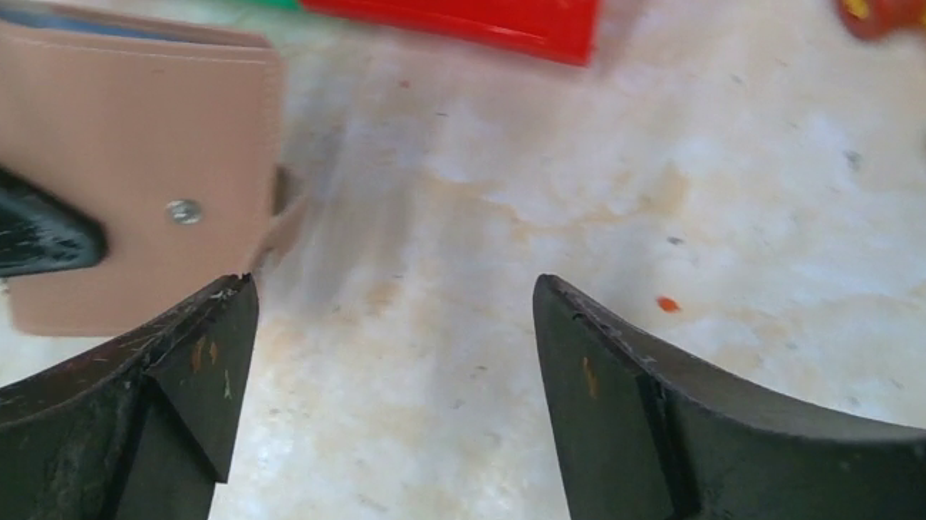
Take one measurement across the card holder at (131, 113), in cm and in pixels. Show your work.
Actual size ≈ 7.3 cm
Edges: (4, 167), (279, 167)
Apparent size = 279 − 4 = 275 px
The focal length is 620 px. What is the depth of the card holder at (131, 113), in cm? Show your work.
Distance from the camera = focal length × actual size ÷ apparent size = 620 × 7.3 ÷ 275 = 16.5 cm
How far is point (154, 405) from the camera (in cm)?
9.0
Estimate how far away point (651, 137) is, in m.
0.221
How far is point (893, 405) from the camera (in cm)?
18.0
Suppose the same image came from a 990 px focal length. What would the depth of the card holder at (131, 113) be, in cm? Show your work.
Distance from the camera = focal length × actual size ÷ apparent size = 990 × 7.3 ÷ 275 = 26.3 cm
